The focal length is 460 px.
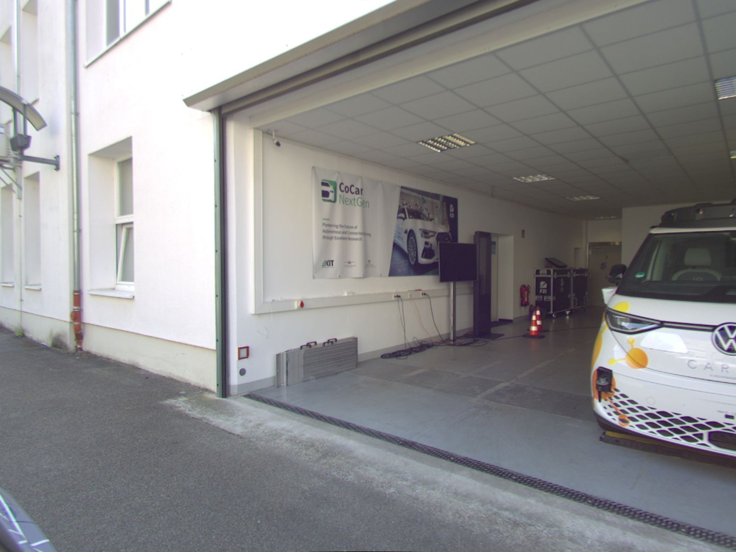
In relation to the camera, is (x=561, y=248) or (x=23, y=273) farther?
(x=561, y=248)

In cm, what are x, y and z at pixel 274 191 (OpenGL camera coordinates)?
(-114, 102, -563)

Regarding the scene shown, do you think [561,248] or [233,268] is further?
[561,248]

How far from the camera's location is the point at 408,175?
308 inches

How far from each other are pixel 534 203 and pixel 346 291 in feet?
21.5

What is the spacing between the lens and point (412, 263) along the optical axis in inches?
311

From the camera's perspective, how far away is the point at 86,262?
7.85 metres

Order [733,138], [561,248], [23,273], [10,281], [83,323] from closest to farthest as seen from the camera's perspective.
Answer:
1. [733,138]
2. [83,323]
3. [23,273]
4. [10,281]
5. [561,248]

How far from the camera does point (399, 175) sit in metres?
7.65

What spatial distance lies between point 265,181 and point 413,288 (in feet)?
11.3

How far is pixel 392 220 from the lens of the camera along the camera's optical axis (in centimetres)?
745

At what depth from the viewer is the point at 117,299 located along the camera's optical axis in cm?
776

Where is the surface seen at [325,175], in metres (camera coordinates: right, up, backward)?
(-0.58, 1.34, -6.28)

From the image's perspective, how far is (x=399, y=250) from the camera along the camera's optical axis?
762cm

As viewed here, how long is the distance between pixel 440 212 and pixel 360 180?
2297 mm

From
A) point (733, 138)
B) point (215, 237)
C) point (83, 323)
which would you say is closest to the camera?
point (215, 237)

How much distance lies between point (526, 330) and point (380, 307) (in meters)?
4.82

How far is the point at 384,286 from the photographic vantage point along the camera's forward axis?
7.34 metres

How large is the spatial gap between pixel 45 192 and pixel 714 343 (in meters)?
10.5

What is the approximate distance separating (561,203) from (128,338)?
9.67 metres

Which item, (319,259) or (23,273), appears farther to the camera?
(23,273)

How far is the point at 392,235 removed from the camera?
7434 mm

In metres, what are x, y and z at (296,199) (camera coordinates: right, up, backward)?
(-0.92, 0.95, -5.87)
